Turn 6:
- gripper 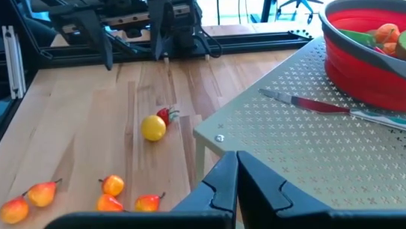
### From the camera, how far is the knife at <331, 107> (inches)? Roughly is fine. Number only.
11

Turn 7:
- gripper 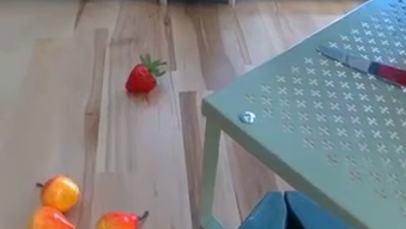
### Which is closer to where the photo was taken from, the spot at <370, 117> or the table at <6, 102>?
spot at <370, 117>

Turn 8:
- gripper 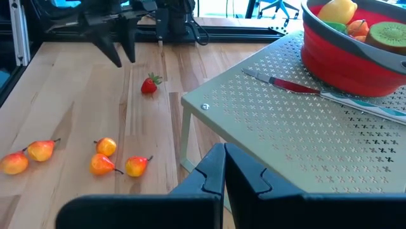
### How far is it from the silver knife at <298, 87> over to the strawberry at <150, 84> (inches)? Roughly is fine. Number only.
12

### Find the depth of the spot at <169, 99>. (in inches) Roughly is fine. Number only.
18

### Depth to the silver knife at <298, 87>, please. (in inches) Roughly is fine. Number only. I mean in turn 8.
11

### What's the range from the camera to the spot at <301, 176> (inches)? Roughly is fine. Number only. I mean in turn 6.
9

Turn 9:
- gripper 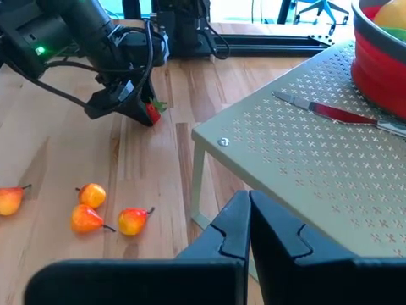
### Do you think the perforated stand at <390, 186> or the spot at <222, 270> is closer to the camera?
spot at <222, 270>

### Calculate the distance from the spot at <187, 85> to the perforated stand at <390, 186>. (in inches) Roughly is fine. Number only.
16

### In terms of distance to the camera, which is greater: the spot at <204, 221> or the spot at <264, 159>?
spot at <204, 221>

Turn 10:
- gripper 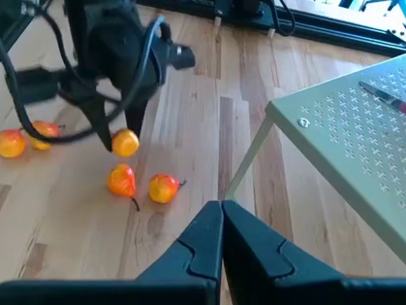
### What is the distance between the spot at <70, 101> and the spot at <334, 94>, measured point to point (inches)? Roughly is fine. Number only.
9

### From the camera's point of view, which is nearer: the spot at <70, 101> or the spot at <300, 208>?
spot at <70, 101>

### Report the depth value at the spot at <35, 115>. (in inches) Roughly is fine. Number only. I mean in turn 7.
17

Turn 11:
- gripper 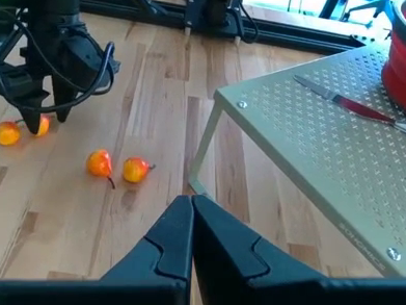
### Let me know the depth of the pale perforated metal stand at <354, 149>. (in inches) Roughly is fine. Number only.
13

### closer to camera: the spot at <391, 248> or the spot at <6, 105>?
spot at <391, 248>

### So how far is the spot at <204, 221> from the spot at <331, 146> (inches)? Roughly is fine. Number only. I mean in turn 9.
7

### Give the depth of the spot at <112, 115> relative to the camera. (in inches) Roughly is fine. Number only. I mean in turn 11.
20

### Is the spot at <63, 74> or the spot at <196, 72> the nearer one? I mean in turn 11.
spot at <63, 74>

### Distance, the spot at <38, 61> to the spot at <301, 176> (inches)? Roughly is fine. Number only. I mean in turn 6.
25

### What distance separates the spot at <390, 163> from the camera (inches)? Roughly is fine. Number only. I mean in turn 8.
8

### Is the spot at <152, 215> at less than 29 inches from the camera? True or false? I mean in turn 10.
True.

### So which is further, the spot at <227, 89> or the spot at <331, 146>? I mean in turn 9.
spot at <227, 89>

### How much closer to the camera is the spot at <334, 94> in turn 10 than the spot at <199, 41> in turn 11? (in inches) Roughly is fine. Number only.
17

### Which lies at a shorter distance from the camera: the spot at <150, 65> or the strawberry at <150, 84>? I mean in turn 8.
strawberry at <150, 84>

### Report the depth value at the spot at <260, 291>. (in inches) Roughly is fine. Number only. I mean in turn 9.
12

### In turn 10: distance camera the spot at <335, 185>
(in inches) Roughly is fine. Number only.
9

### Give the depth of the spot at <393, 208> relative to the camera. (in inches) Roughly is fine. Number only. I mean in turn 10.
8

